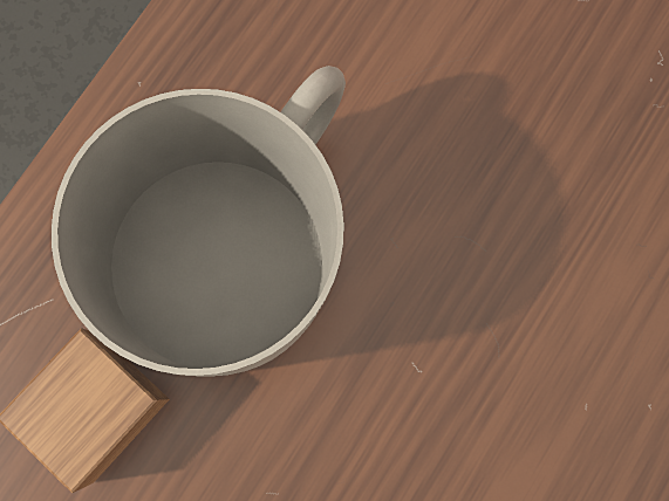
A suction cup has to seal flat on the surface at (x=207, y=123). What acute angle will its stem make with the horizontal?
1°

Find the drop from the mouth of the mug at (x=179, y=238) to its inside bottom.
3.0 inches

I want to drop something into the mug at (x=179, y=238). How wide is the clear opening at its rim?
3.5 inches

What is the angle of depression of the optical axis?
80°

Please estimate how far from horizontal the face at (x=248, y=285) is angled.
0°

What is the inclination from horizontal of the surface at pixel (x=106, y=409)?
0°

